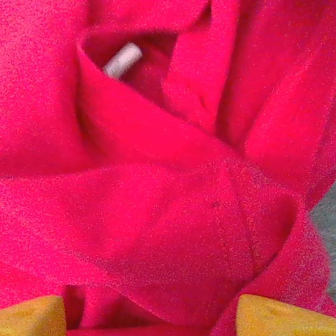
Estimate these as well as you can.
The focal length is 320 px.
Only counting the approach direction, the small white tag at (123, 60) is forward of the fingertip plane by 7.5cm.
Lining the jaws up with the small white tag at (123, 60) requires a translation of 1.1cm to the left and 6.4cm up.
